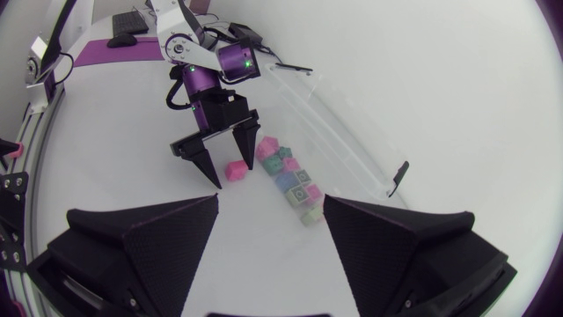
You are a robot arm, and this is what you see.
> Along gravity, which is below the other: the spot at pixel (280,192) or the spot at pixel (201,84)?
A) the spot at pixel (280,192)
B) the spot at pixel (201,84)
A) the spot at pixel (280,192)
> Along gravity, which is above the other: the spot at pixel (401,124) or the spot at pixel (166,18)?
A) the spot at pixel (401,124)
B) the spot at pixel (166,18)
B) the spot at pixel (166,18)
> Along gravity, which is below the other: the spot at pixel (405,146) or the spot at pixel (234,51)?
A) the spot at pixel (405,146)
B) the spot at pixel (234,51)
A) the spot at pixel (405,146)
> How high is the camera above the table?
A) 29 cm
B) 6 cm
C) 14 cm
A) 29 cm
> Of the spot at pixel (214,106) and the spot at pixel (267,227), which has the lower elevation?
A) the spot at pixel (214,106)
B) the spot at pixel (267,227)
B) the spot at pixel (267,227)
